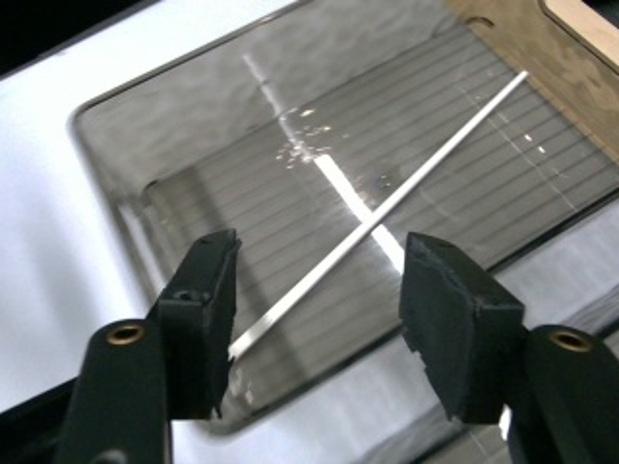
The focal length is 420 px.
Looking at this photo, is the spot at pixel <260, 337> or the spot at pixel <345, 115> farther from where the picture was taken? spot at pixel <345, 115>
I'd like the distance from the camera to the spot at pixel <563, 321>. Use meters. 0.217
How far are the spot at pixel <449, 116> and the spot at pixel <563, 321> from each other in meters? 0.129
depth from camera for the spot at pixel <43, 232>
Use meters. 0.248
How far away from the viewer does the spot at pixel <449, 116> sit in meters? 0.261
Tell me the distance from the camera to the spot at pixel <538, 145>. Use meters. 0.251
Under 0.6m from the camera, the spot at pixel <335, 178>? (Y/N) Y
